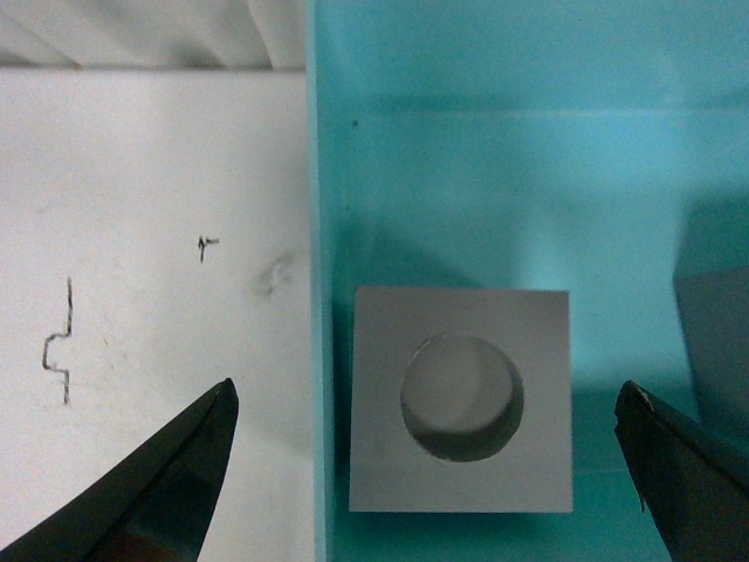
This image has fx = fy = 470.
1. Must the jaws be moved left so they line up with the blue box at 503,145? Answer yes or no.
no
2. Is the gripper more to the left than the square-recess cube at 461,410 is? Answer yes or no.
yes
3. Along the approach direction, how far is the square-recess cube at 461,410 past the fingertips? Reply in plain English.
Along where the gripper points, the separation between its tips and the square-recess cube at 461,410 is 6.5 cm.
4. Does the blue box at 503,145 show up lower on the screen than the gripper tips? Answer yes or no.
No.
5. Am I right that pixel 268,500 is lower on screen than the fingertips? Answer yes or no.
Yes.
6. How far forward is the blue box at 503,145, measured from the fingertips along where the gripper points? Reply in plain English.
Projected onto the approach axis, the distance from the fingertips to the blue box at 503,145 comes to 20.8 cm.
